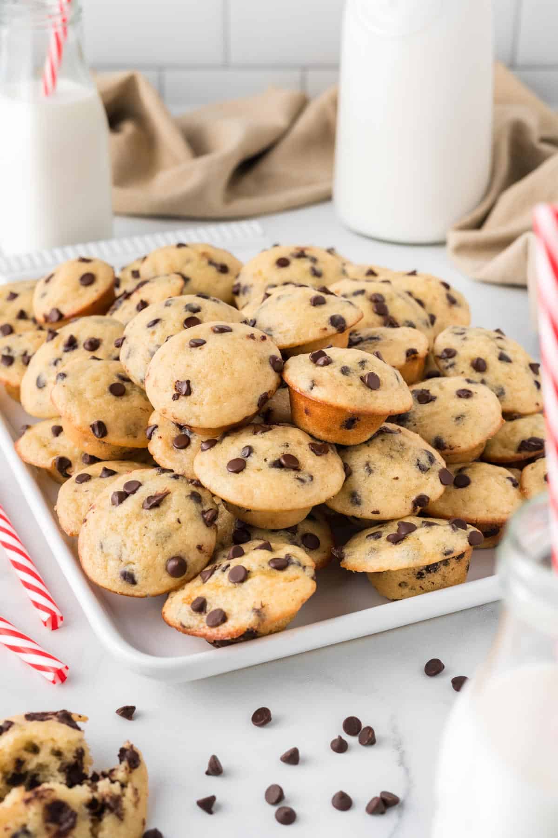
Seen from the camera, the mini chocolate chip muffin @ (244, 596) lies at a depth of 45 centimeters.
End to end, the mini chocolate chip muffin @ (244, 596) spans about 5 centimeters.
